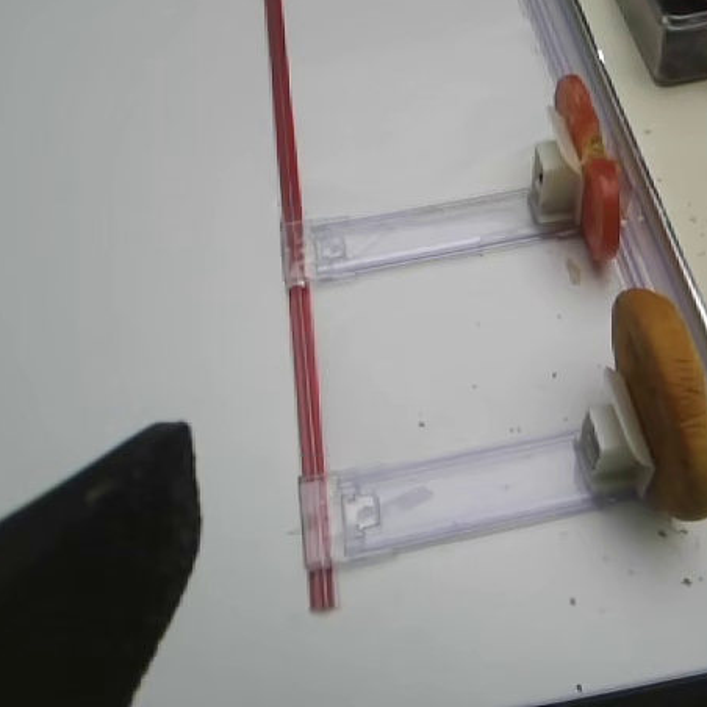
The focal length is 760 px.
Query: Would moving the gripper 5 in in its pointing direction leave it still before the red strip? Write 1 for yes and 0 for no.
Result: 1
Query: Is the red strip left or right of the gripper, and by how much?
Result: 3.0 in left
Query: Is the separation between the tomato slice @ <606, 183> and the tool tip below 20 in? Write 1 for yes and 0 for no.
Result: 1
